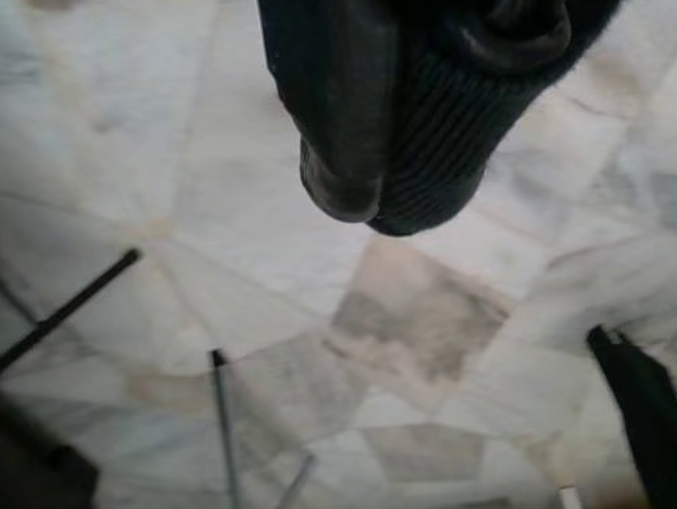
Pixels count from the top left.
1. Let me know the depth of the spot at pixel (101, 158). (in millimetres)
It's roughly 830 millimetres from the lens.
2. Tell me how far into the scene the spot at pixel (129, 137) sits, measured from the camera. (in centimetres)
It's 80.7 centimetres away.
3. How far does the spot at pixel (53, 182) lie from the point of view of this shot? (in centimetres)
Depth: 86.0 centimetres.
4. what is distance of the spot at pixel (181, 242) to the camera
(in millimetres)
About 892 millimetres from the camera.
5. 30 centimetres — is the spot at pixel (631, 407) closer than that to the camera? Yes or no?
no
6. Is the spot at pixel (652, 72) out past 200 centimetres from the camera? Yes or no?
no
